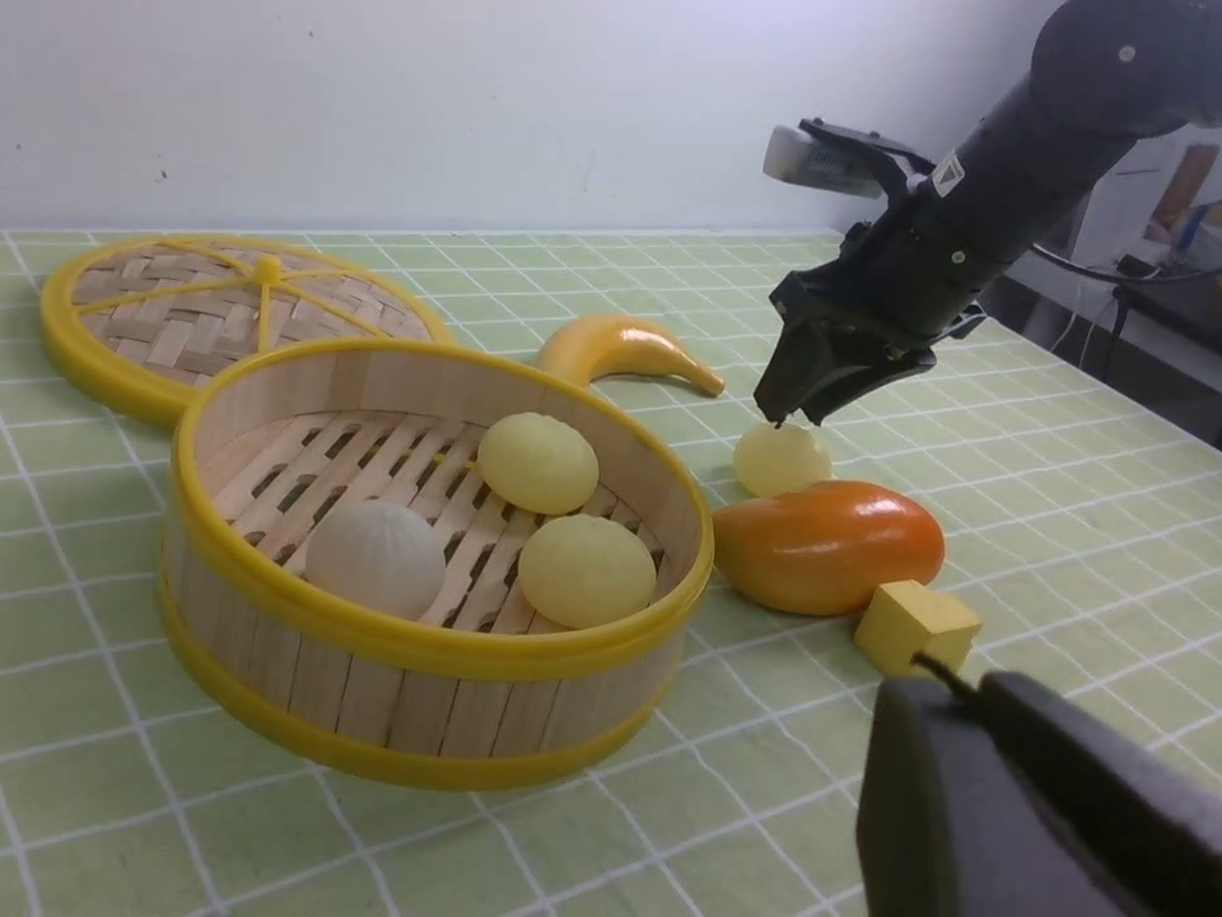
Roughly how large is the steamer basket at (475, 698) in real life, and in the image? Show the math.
True span ≈ 19.6 cm
Edge pixels: (165, 530), (696, 600)
Span in pixels = √((696 − 165)² + (600 − 530)²) = 536 px
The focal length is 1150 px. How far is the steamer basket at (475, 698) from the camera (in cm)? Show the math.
Depth = focal length × true span ÷ span in pixels = 1150 × 19.6 ÷ 536 = 42.1 cm
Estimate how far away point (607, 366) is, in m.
0.69
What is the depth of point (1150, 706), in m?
0.55
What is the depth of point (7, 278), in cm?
63.6
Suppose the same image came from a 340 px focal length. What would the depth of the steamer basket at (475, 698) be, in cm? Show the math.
Depth = focal length × true span ÷ span in pixels = 340 × 19.6 ÷ 536 = 12.4 cm
